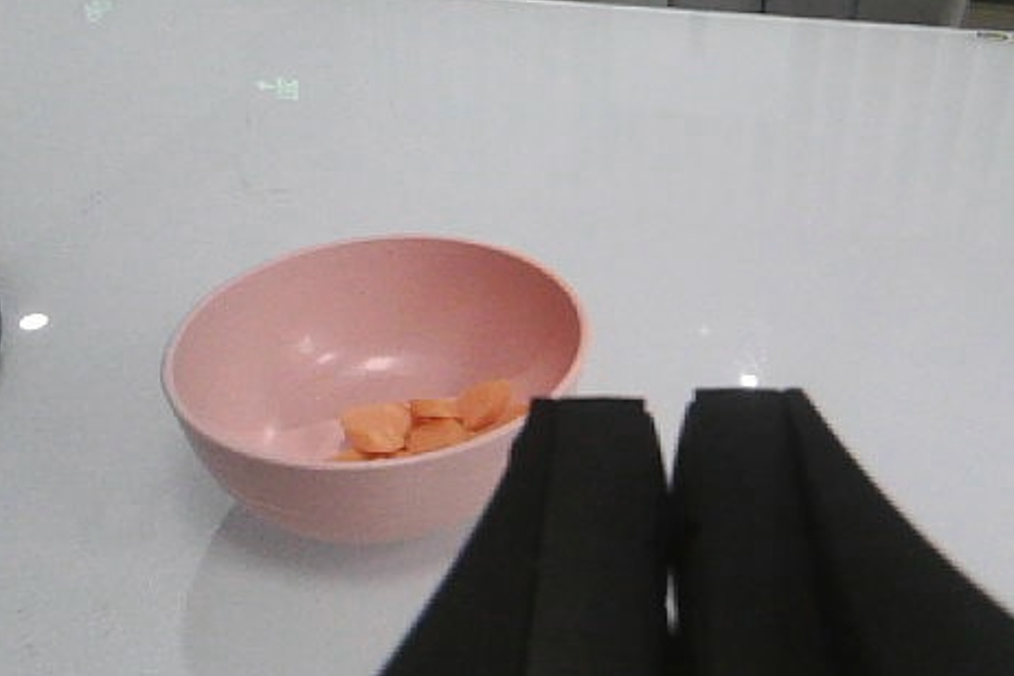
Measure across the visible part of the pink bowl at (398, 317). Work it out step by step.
Real size ≈ 12.3 cm
Opposite edges: (165, 389), (571, 389)
Apparent size = 571 − 165 = 406 px
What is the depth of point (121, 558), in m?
0.343
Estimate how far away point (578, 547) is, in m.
0.091
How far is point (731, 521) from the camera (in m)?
0.097
